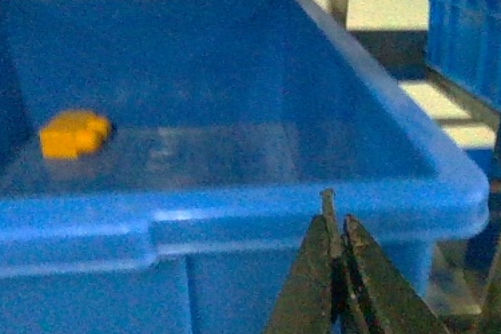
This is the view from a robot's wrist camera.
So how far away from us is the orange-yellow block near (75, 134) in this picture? It's roughly 57.7 centimeters from the lens.
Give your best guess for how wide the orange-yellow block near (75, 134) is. About 7.6 centimeters across.
